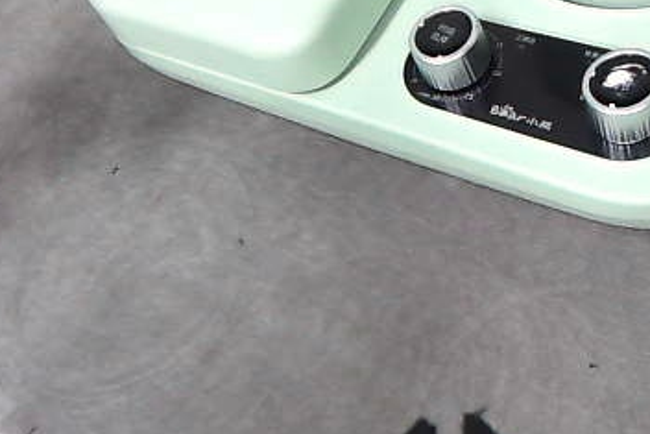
- How wide is the knob near [449, 41] where the fingers would close on it?
- 1.3 inches or so.
